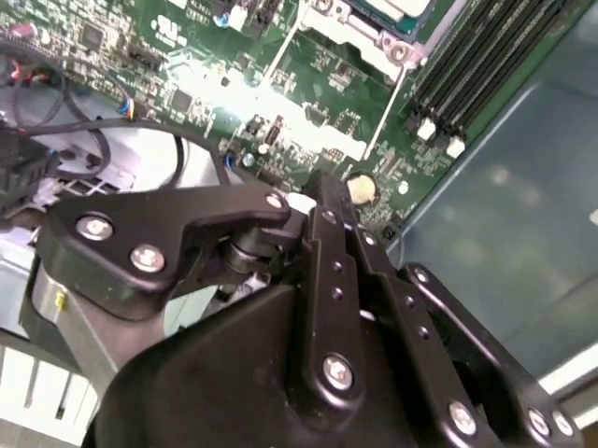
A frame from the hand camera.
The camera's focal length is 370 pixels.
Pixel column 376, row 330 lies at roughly nine centimetres from the camera.
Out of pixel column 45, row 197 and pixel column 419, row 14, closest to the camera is pixel column 419, row 14.
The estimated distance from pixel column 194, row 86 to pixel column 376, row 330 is nineteen centimetres.
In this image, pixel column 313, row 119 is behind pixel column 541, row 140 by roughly five centimetres.
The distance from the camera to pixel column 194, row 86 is twenty-two centimetres.
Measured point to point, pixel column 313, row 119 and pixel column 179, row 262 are seventeen centimetres apart.
